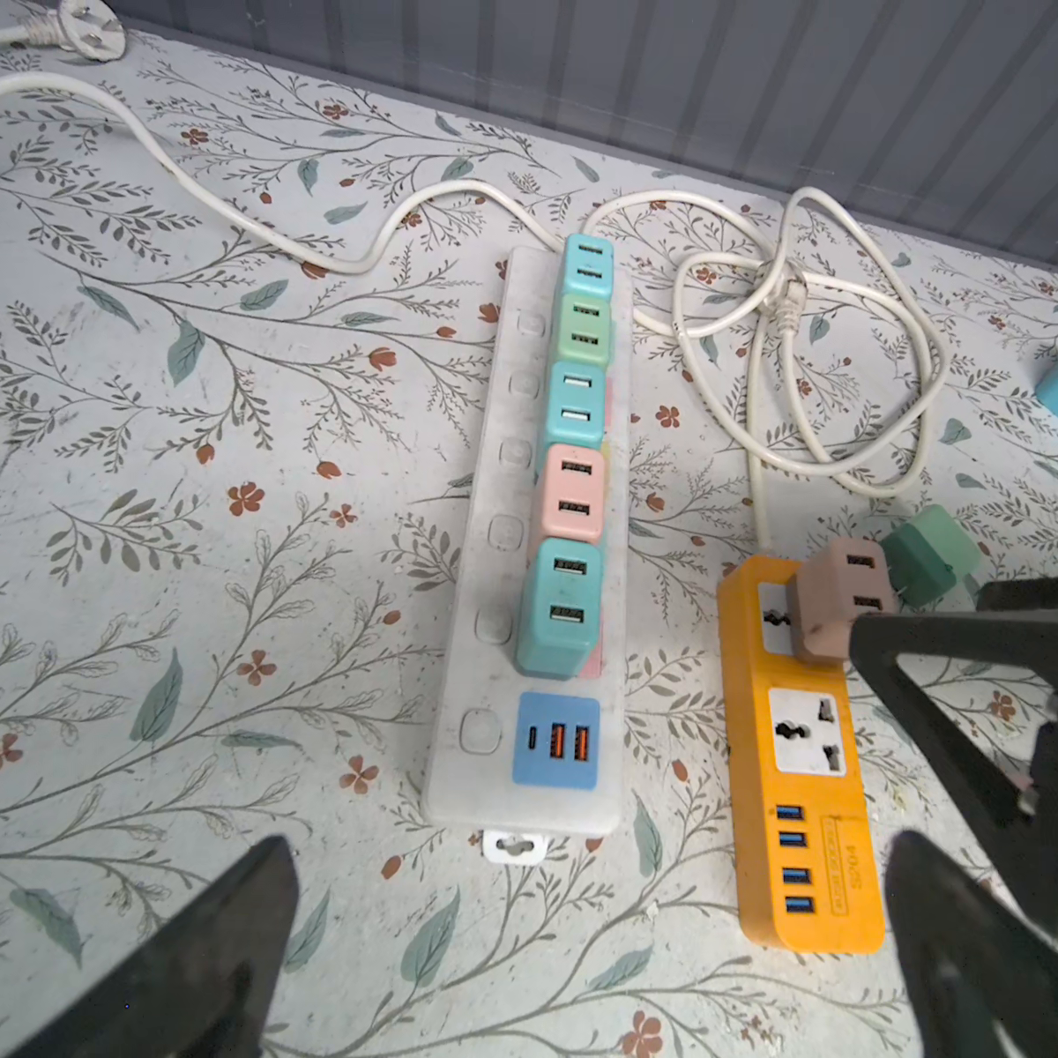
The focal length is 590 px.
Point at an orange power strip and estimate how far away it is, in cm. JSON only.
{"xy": [809, 894], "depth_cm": 23.7}
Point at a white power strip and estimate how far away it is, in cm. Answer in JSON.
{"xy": [474, 795], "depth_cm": 22.5}
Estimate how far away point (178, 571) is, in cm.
26.5
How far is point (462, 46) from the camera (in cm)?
45.8
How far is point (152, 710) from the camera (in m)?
0.24
